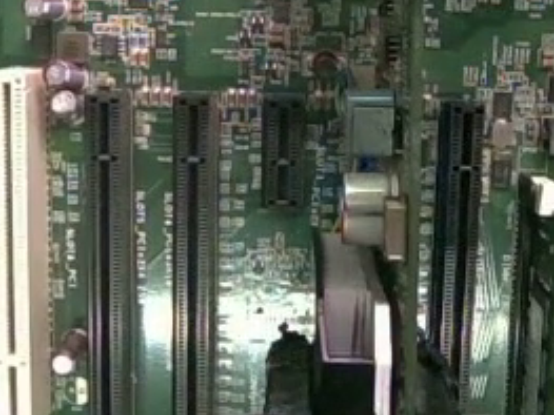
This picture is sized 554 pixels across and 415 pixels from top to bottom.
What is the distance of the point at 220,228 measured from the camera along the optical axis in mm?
201

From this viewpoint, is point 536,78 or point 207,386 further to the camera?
point 207,386

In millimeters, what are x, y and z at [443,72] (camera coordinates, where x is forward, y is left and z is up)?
(189, -39, 31)

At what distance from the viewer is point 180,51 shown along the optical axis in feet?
0.631

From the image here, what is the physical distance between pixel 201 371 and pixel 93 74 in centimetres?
7.6

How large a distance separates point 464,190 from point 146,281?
7.9cm

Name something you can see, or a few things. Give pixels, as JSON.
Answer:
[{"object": "gpu", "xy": [357, 289]}]

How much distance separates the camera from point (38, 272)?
7.89 inches

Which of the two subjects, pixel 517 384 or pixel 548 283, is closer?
pixel 548 283

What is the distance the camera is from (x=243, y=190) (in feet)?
0.652

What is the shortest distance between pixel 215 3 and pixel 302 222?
55 millimetres

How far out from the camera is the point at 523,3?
0.604ft

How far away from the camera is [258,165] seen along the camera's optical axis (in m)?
0.197

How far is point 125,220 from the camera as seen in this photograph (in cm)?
20.1

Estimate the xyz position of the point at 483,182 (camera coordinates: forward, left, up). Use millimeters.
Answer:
(194, -49, 6)

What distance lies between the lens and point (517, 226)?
0.195 meters

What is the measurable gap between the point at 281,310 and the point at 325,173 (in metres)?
0.035
